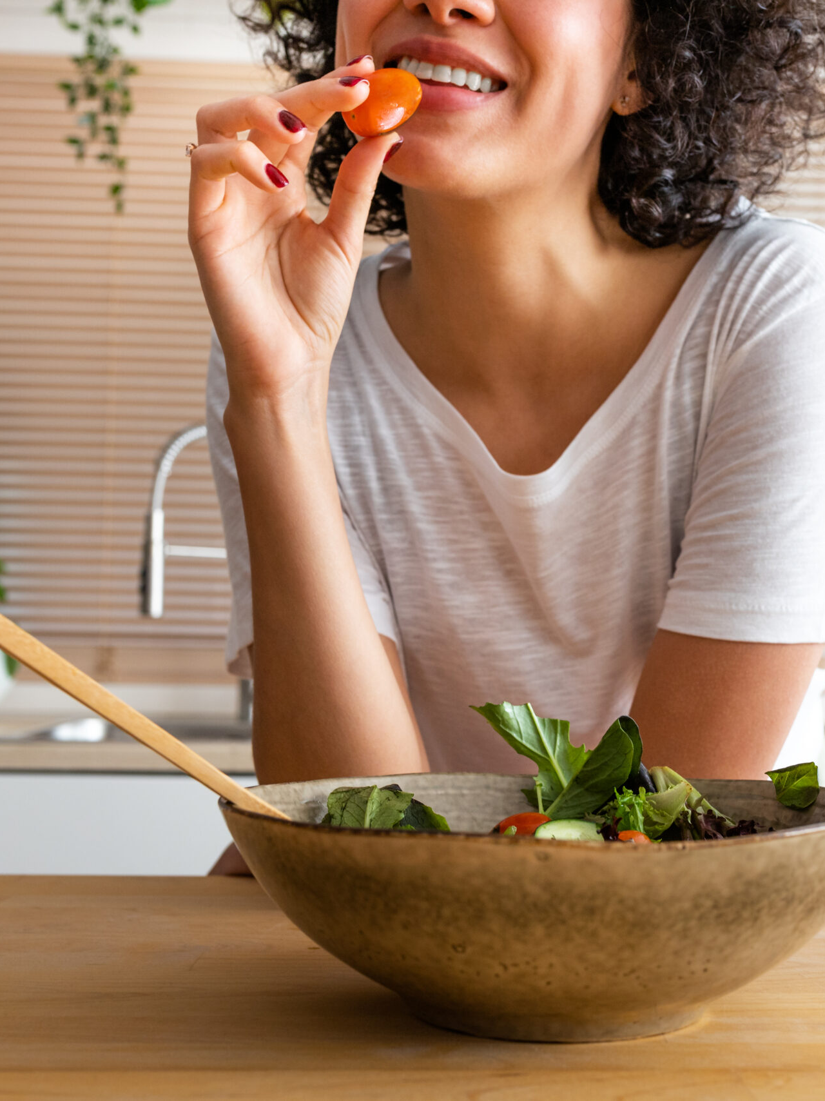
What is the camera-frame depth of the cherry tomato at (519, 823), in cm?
60.5
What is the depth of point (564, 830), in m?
0.56
